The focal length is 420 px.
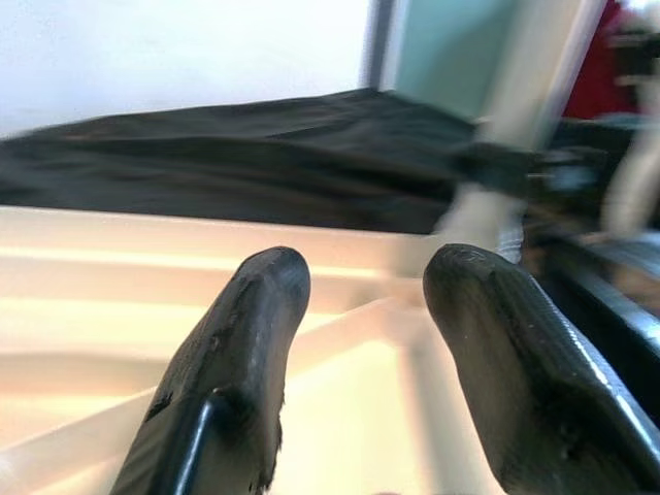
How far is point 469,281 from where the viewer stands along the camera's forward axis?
0.254ft

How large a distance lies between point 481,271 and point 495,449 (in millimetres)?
30

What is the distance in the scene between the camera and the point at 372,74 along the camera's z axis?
0.844 meters

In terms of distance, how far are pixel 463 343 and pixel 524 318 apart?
0.018 metres

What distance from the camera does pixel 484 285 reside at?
2.87 inches

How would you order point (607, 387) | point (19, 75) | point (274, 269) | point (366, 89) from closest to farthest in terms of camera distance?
point (607, 387) < point (274, 269) < point (19, 75) < point (366, 89)

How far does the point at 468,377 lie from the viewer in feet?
0.257

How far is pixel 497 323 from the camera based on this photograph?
0.068m

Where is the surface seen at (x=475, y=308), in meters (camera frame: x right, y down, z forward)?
(0.025, 0.011, 0.075)

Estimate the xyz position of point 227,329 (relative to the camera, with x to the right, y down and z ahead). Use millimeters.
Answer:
(-17, 13, 64)

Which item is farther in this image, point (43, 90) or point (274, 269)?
point (43, 90)

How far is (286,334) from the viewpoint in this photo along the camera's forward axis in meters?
0.077

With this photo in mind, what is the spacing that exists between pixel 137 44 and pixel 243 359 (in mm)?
595

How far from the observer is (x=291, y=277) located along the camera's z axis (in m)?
0.085

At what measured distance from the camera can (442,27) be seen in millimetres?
903

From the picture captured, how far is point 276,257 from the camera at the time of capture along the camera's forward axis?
3.42 inches

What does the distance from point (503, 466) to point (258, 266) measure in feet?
0.178

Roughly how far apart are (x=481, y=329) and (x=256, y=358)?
3.9cm

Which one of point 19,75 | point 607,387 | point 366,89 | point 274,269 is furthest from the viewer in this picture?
point 366,89

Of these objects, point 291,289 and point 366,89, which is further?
point 366,89

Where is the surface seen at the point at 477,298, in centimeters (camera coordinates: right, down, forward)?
(2.5, 0.9, 7.4)
